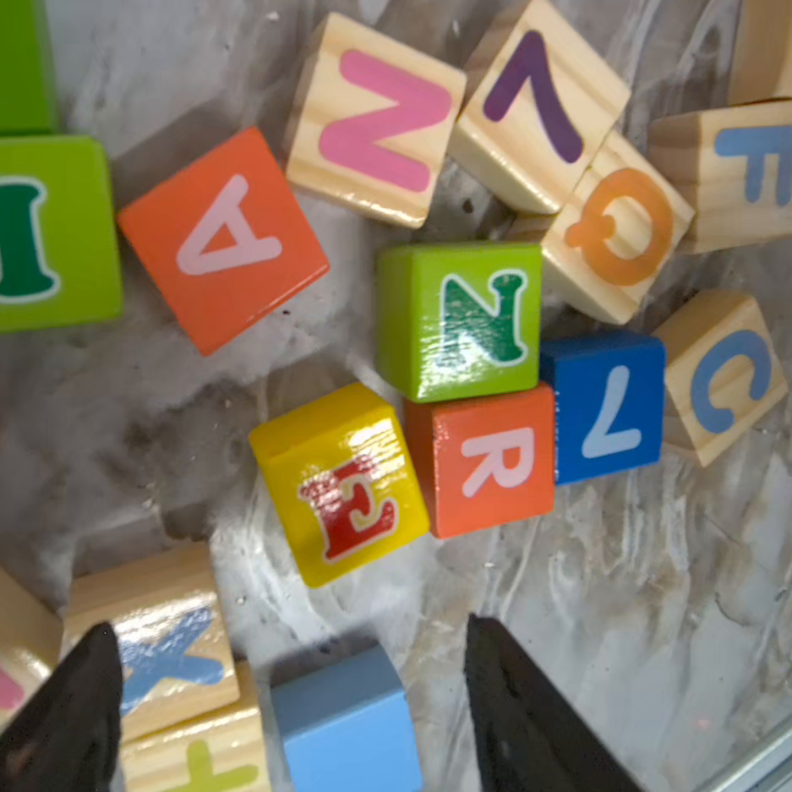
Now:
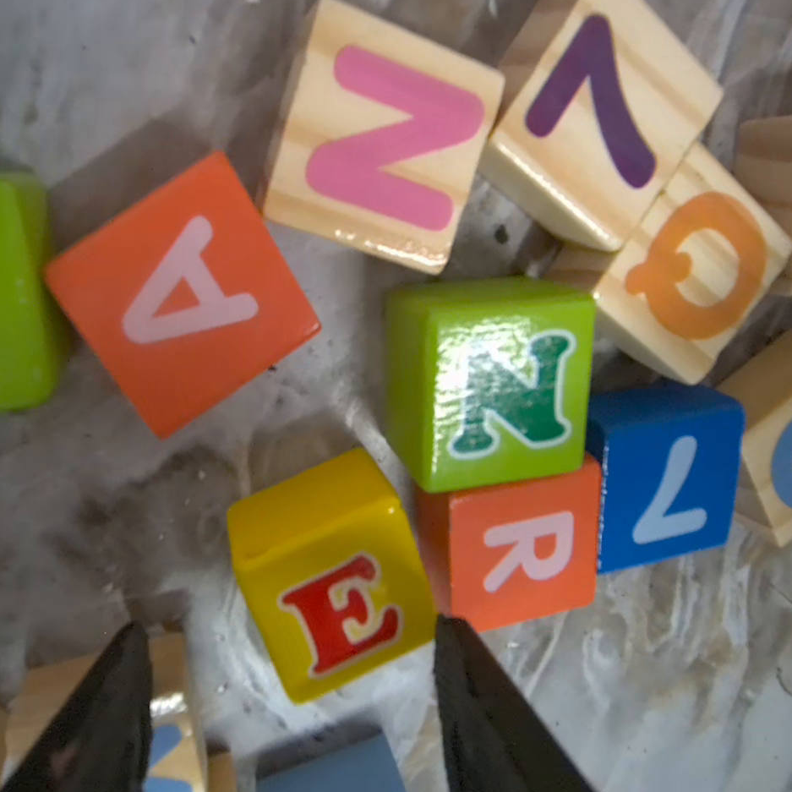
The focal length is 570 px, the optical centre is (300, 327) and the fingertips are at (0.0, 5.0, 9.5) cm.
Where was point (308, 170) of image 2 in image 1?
[320, 142]
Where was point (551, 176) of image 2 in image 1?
[504, 152]
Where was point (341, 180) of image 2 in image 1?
[345, 151]
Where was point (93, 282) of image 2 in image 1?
[155, 225]
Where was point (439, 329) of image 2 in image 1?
[422, 266]
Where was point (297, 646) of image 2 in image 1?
[313, 532]
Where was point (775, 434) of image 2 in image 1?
[691, 368]
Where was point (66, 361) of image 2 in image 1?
[126, 296]
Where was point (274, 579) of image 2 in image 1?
[294, 473]
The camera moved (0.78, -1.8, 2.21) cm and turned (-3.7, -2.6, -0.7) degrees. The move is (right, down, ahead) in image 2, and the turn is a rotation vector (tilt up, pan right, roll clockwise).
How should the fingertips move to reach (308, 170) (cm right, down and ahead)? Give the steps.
Match in image 1: (320, 142)
Lens distortion: small
Corrected for the turn = (320, 142) rotated by (3.7, 2.6, 0.7) degrees = (349, 100)
Parallax in y = 100 - 170 = -70 px
Pixels from centre = 100 - 327 = -227 px
Depth = (focal length × move down - pixels from centre × move ahead) / parallax = (570 × (-1.8) - (-227) × 2.21) / (-70) = (-1026 - (-501.67)) / (-70) = -524.33 / (-70) = 7.5 cm
Right of the camera ≈ 0.1 cm
Down from the camera ≈ -1.9 cm
From the fingertips = (right, down, depth) - fingertips = (0.1, -1.9, 7.5) - (0.0, 5.0, 9.5) = (0.1, -6.9, -2.0) cm
Between the fingers? no
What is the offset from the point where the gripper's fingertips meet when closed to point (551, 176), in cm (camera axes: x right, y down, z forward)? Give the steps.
Match in image 1: (504, 152)
Lens distortion: small
Corrected for the turn = (504, 152) rotated by (3.7, 2.6, 0.7) degrees = (541, 110)
Parallax in y = 110 - 176 = -66 px
Pixels from centre = 110 - 327 = -217 px
Depth = (focal length × move down - pixels from centre × move ahead) / parallax = (570 × (-1.8) - (-217) × 2.21) / (-66) = (-1026 - (-479.57)) / (-66) = -546.43 / (-66) = 8.3 cm
Right of the camera = (x - centre x) × depth / focal length = (551 - 300) × 8.3 / 570 = 3.7 cm
Down from the camera = (y - centre y) × depth / focal length = (176 - 327) × 8.3 / 570 = -2.2 cm
From the fingertips = (right, down, depth) - fingertips = (3.7, -2.2, 8.3) - (0.0, 5.0, 9.5) = (3.7, -7.2, -1.2) cm
Between the fingers? no
